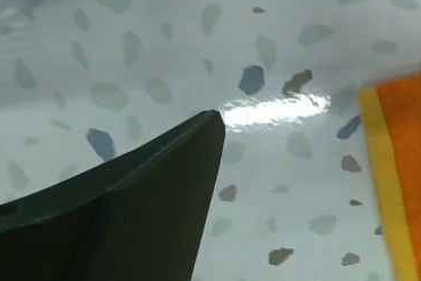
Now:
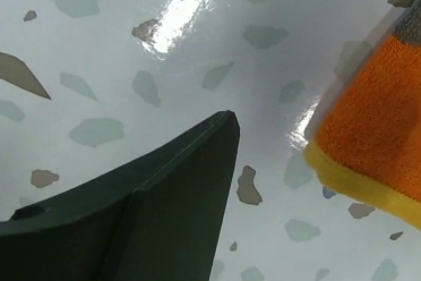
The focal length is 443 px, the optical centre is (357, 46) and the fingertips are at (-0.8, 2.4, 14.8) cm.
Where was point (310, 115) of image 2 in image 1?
[382, 71]
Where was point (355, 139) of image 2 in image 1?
[406, 108]
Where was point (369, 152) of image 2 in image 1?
[409, 123]
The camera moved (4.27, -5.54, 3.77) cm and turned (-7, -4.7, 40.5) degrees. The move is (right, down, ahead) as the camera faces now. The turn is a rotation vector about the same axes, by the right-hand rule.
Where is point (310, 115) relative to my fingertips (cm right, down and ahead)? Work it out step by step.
In image 1: (382, 71)
Lens distortion: small
With the camera's turn undone = (382, 71) rotated by (7, 4.7, -40.5) degrees = (408, -14)
Parallax in y = -14 − 115 = -129 px
Pixels from centre = -14 − 46 = -60 px
Depth = (focal length × move down − pixels from centre × move ahead) ÷ parallax = (443 × (-5.54) − (-60) × 3.77) ÷ (-129) = (-2454.22 − (-226.2)) ÷ (-129) = -2228.02 ÷ (-129) = 17.3 cm
Right of the camera = (x − centre x) × depth ÷ focal length = (310 − 357) × 17.3 ÷ 443 = -1.8 cm
Down from the camera = (y − centre y) × depth ÷ focal length = (115 − 46) × 17.3 ÷ 443 = 2.7 cm
Offset = (right, down, depth) − fingertips = (-1.8, 2.7, 17.3) − (-0.8, 2.4, 14.8) = (-1.0, 0.3, 2.5) cm
Is that point where the fingertips would close? no
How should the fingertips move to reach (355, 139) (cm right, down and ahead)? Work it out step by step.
In image 1: (406, 108)
Lens distortion: small
With the camera's turn undone = (406, 108) rotated by (7, 4.7, -40.5) degrees = (451, -1)
Parallax in y = -1 − 139 = -140 px
Pixels from centre = -1 − 46 = -47 px
Depth = (focal length × move down − pixels from centre × move ahead) ÷ parallax = (443 × (-5.54) − (-47) × 3.77) ÷ (-140) = (-2454.22 − (-177.19)) ÷ (-140) = -2277.03 ÷ (-140) = 16.3 cm
Right of the camera = (x − centre x) × depth ÷ focal length = (355 − 357) × 16.3 ÷ 443 = -0.1 cm
Down from the camera = (y − centre y) × depth ÷ focal length = (139 − 46) × 16.3 ÷ 443 = 3.4 cm
Offset = (right, down, depth) − fingertips = (-0.1, 3.4, 16.3) − (-0.8, 2.4, 14.8) = (0.7, 1.0, 1.5) cm
Is that point where the fingertips would close? maybe
